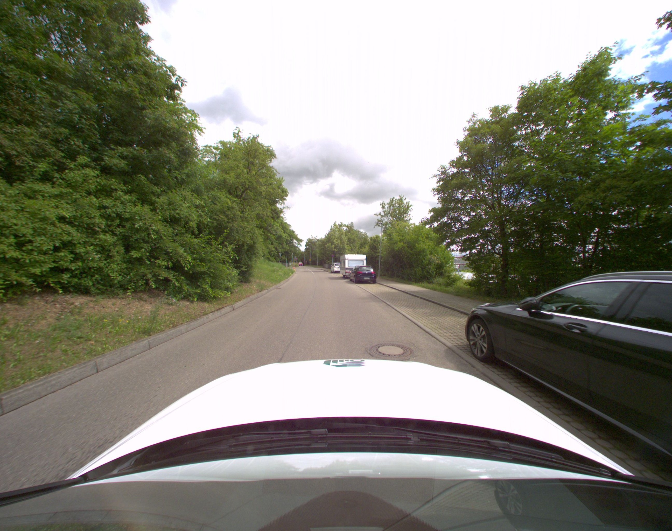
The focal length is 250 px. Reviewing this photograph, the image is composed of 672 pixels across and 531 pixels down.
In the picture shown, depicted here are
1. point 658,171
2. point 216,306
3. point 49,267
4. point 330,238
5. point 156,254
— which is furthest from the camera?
point 330,238

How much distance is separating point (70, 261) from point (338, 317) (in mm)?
6174

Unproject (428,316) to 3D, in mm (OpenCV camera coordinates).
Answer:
(2539, 1496, 7285)

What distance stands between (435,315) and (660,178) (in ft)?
18.4

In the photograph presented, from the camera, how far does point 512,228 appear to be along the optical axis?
10.3 meters

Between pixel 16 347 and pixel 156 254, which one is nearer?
pixel 16 347

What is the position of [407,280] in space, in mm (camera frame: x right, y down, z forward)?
(5726, 1401, 21522)

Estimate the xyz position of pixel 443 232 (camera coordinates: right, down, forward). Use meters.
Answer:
(5.07, -1.55, 12.36)

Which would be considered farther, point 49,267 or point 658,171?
point 658,171

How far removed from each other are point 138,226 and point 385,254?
76.9ft

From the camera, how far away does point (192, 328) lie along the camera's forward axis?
615 centimetres

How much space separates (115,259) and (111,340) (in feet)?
7.73

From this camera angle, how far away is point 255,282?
15272mm

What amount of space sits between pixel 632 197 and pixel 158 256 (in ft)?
39.7

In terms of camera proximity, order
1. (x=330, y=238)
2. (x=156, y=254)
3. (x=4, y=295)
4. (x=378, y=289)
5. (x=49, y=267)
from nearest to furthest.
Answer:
(x=4, y=295) < (x=49, y=267) < (x=156, y=254) < (x=378, y=289) < (x=330, y=238)

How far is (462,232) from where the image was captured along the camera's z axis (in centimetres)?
1046

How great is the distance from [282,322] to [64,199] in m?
5.24

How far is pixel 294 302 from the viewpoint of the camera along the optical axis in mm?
10526

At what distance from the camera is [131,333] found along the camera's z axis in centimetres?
490

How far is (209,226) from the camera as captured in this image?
8990mm

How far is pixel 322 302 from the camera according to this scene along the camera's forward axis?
1037 cm

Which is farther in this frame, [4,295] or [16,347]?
[4,295]

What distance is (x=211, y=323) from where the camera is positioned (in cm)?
682
